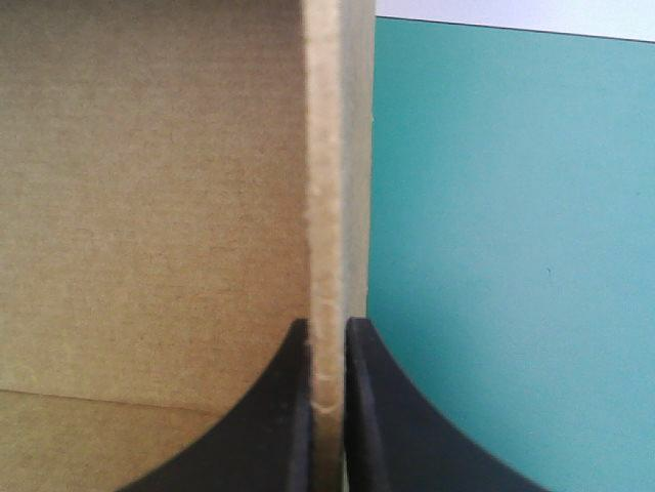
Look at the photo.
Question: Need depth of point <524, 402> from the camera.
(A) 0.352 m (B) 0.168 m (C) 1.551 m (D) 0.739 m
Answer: (A) 0.352 m

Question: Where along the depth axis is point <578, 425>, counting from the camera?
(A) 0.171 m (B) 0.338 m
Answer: (B) 0.338 m

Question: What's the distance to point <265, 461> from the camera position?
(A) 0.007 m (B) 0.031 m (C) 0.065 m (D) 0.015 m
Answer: (C) 0.065 m

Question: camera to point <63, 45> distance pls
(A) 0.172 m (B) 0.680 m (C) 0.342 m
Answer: (A) 0.172 m

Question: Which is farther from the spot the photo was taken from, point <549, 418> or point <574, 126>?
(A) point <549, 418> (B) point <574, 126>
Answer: (B) point <574, 126>

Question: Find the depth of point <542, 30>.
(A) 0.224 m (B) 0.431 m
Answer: (B) 0.431 m

